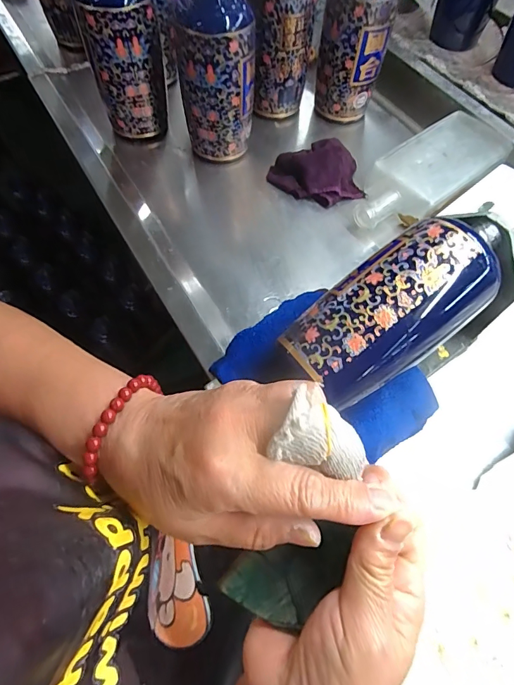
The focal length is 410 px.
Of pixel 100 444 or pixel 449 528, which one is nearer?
pixel 100 444

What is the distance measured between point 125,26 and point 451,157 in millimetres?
386

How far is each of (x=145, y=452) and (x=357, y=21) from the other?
50.2 cm

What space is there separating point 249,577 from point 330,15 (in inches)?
22.12

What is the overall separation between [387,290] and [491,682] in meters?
0.27

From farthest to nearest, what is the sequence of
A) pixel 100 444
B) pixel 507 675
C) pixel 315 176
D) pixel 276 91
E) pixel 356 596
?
1. pixel 276 91
2. pixel 315 176
3. pixel 507 675
4. pixel 100 444
5. pixel 356 596

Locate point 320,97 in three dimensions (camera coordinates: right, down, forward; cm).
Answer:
(8.7, -33.5, 53.5)

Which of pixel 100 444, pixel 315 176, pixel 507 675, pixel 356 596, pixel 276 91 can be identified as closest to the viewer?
pixel 356 596

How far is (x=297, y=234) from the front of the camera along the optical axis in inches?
18.20

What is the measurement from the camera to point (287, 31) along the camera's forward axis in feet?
1.46

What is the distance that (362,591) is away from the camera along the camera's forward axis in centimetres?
18.6

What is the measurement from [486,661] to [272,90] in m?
0.61

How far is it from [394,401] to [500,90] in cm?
53.4

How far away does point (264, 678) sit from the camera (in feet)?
0.66

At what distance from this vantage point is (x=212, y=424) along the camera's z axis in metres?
0.20

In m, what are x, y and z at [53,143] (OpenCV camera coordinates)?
(-0.610, -0.603, 1.217)

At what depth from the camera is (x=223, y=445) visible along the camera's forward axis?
0.616 feet

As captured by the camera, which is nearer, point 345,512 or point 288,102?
point 345,512

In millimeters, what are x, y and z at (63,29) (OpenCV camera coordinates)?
(-289, -472, 594)

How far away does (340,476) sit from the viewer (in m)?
0.20

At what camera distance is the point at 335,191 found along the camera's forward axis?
471 millimetres

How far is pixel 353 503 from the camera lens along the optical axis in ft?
0.62

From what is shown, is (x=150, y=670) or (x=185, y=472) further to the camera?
(x=150, y=670)
